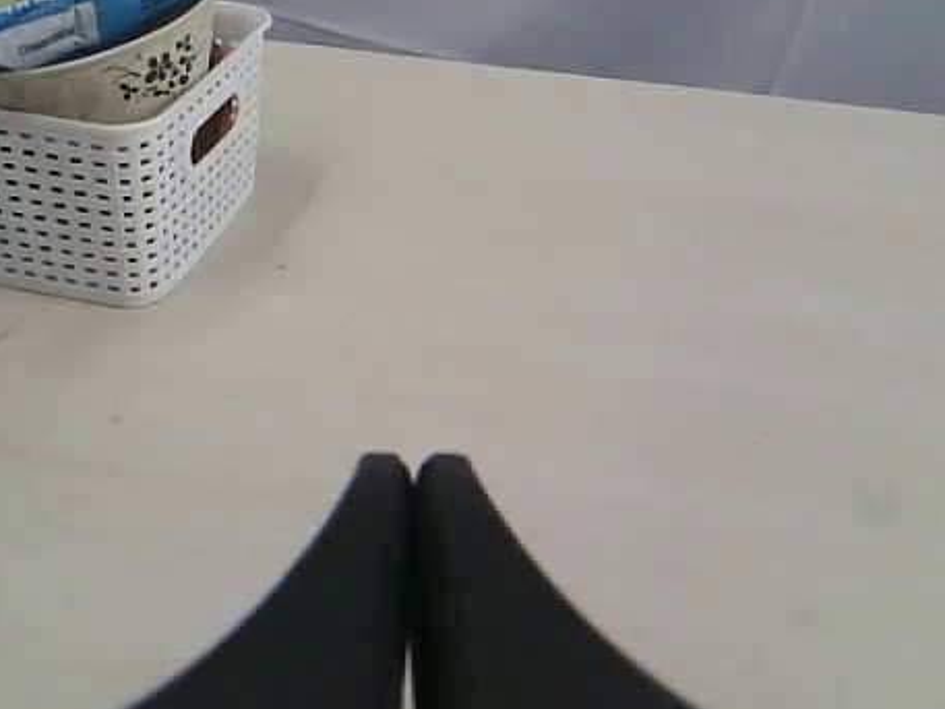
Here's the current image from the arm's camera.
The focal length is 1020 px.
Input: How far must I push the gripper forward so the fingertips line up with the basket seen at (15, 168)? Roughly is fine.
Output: 30 cm.
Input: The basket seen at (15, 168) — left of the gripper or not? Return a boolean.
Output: True
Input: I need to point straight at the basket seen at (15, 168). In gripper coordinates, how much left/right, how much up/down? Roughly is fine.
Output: Left: 15 cm / down: 3 cm.
